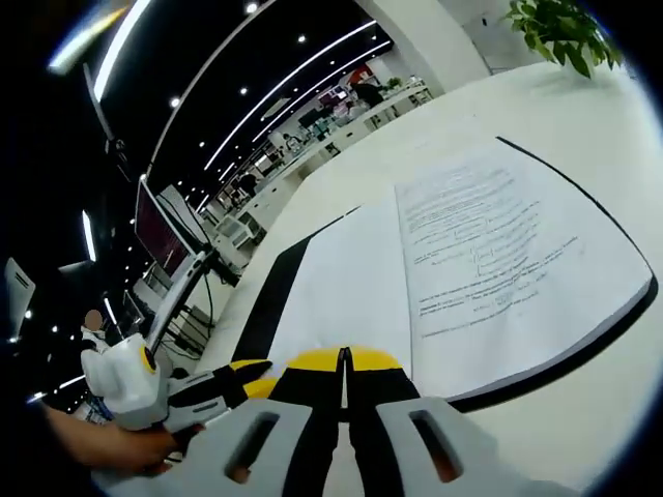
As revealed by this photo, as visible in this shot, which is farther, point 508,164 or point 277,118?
point 277,118

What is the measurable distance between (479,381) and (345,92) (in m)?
5.39

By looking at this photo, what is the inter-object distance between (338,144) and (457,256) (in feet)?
7.70

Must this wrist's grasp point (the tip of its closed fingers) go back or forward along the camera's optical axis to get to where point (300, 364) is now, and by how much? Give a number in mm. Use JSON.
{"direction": "back", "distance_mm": 39}

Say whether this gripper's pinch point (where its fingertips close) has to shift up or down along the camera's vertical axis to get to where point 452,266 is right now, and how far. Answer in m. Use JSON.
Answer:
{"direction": "up", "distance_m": 0.052}

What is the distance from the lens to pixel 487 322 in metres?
0.11

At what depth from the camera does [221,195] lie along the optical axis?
5.29 metres

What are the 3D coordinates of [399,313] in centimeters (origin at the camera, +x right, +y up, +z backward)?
(4.5, -4.6, -16.0)

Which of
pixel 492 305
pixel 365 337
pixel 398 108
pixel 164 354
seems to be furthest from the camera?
pixel 398 108

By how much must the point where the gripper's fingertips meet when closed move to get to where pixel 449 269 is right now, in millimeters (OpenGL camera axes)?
(80, 50, -29)

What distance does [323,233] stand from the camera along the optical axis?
1.279 feet

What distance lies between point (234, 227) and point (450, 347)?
10.961 feet

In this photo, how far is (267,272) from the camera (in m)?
0.45

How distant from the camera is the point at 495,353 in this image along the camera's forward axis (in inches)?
3.51

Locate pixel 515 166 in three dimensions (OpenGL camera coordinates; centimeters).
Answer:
(19.4, 9.8, -17.0)

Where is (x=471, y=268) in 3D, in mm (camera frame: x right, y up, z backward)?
(97, -11, -140)

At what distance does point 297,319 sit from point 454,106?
2.365 feet

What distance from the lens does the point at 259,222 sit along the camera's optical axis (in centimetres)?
280.2

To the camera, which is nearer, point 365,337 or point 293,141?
point 365,337

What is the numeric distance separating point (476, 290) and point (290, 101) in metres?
6.90

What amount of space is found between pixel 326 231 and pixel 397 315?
252 mm

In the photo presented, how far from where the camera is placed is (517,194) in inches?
5.82

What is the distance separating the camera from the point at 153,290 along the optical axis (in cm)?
401.1

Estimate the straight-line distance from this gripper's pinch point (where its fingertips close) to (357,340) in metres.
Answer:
0.04

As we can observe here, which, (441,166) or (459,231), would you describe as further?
(441,166)

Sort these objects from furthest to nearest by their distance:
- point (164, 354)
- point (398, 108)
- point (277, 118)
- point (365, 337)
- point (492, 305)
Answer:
point (277, 118)
point (398, 108)
point (164, 354)
point (365, 337)
point (492, 305)

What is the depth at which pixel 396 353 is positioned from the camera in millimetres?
136
